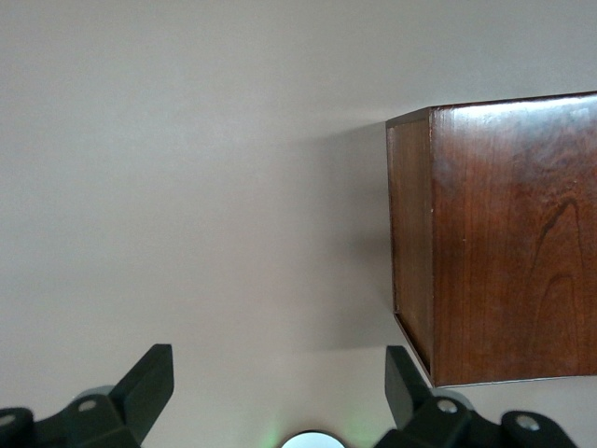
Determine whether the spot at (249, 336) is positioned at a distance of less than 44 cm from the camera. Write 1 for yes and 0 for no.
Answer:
0
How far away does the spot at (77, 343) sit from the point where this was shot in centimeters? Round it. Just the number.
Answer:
68
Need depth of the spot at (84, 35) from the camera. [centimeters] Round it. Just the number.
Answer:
57
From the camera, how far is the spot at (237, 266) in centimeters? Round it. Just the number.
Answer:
65
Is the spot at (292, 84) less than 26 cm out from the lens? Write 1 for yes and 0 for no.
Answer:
0
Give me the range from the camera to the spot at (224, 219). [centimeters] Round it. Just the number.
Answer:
63
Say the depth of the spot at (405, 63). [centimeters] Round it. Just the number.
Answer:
57
